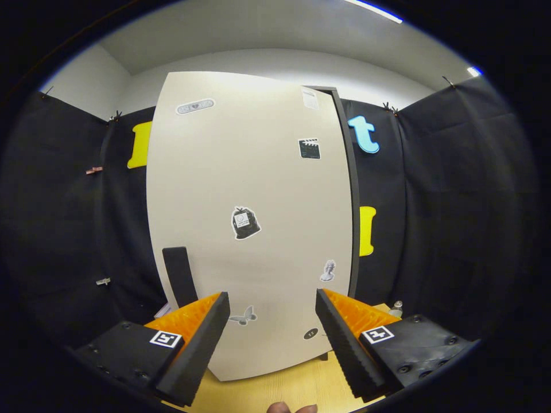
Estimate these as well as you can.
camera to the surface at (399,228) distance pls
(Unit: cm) I'd estimate 98.3 cm.
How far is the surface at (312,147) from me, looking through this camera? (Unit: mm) Maybe 325 mm.
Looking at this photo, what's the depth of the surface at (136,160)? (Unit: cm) That's 74.7 cm.
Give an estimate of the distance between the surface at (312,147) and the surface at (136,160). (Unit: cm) 89.9 cm
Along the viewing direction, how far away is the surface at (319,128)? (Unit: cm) Maybe 33.5 cm.
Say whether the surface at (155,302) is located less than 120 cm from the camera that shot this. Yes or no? yes
